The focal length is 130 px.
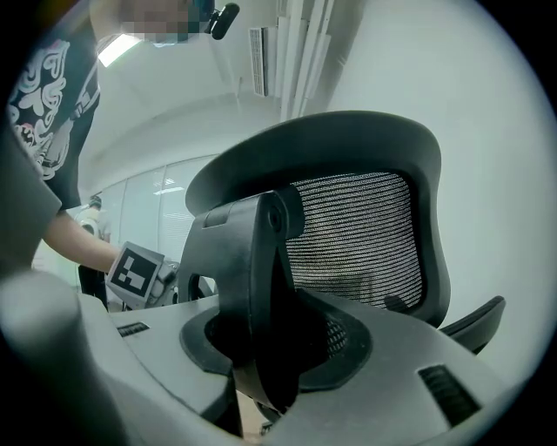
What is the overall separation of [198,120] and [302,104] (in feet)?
5.718

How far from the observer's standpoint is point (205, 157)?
1.659m

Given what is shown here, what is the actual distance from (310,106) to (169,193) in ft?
7.774

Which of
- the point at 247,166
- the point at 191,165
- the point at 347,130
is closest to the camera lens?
the point at 347,130

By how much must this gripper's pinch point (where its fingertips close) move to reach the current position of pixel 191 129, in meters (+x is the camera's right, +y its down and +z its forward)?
(-1.469, -1.605, 1.599)

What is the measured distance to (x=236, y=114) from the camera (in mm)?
1761

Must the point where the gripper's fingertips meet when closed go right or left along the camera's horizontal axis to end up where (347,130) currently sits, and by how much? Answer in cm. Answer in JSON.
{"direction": "right", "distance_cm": 4.8}

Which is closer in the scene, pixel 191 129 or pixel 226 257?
pixel 226 257

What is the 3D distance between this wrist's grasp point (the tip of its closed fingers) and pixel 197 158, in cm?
217.9

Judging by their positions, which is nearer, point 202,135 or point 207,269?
point 207,269

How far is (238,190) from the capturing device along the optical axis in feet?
0.311

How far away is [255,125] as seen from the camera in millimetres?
1753

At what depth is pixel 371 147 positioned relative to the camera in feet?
0.217

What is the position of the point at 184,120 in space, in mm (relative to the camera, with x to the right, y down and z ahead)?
(-1728, -1825, 1716)

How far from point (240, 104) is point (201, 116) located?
79.9cm

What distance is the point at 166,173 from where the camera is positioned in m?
1.595

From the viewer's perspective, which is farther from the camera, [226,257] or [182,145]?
[182,145]

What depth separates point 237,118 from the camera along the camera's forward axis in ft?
5.751

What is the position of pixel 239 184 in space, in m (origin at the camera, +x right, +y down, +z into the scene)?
(-0.029, -0.027, 0.092)

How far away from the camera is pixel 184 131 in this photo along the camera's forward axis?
5.569 feet

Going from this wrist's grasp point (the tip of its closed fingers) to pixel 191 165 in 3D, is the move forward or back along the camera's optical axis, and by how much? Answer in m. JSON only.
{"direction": "forward", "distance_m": 1.527}

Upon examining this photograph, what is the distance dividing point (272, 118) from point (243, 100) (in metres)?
0.709

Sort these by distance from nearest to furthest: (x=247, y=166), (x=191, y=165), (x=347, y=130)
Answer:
(x=347, y=130), (x=247, y=166), (x=191, y=165)

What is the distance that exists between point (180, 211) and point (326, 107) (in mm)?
2394

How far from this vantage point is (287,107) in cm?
140.7

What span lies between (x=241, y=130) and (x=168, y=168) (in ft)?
4.235

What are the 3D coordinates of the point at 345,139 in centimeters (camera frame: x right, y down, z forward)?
(3.9, -4.9, 6.6)
